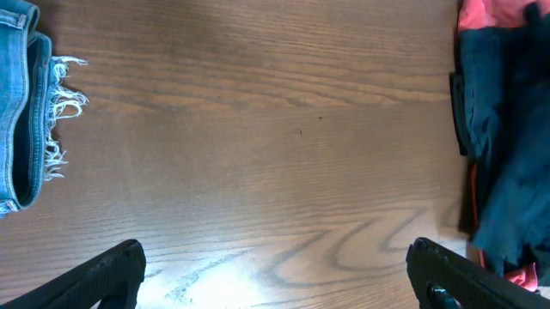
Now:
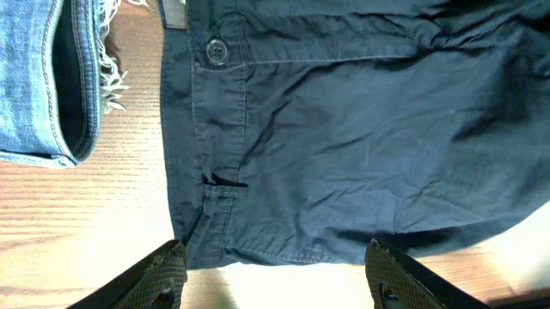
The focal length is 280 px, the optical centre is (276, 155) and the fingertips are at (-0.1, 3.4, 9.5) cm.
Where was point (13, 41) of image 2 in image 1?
out of view
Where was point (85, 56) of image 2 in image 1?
[35, 138]
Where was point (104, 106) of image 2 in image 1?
[46, 173]
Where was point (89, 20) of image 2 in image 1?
[41, 116]
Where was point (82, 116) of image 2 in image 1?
[27, 181]
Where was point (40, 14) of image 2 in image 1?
[10, 109]
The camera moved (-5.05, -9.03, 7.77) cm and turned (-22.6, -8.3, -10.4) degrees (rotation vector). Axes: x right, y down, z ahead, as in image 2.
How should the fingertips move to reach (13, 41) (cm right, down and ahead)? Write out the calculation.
In image 1: out of view, so can't triangulate
Depth ~ 13.1 cm
Right of the camera ~ -12.5 cm
Down from the camera ~ -5.4 cm
Offset = (right, down, depth) - fingertips = (-12.5, -5.4, 13.1) - (-0.1, 3.4, 9.5) = (-12.4, -8.8, 3.6) cm
If I closed now, would that point be between the fingertips? no
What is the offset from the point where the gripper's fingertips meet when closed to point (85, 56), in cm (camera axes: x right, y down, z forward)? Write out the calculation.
In image 1: (35, 138)
Lens distortion: small
With the camera's turn undone = (35, 138) rotated by (22.6, 8.3, 10.4) degrees = (89, -16)
Disparity in y = -16 - 56 = -72 px
Pixels from centre = -16 - 155 = -171 px
Depth = (focal length * move down - pixels from centre * move ahead) / disparity = (280 * (-9.03) - (-171) * 7.77) / (-72) = (-2528.4 - (-1328.67)) / (-72) = -1199.73 / (-72) = 16.7 cm
Right of the camera ~ -11.6 cm
Down from the camera ~ -6.0 cm
Offset = (right, down, depth) - fingertips = (-11.6, -6.0, 16.7) - (-0.1, 3.4, 9.5) = (-11.5, -9.4, 7.2) cm
If I closed now, would that point be between the fingertips? no
